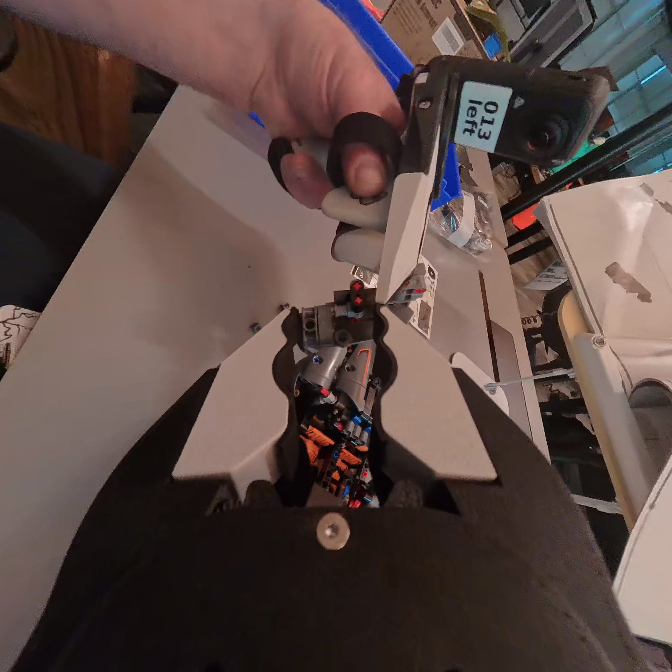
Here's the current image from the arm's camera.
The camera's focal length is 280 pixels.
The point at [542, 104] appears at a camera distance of 16 cm.
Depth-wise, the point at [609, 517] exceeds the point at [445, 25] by 31 cm.
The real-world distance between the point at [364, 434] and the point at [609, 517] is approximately 120 cm.
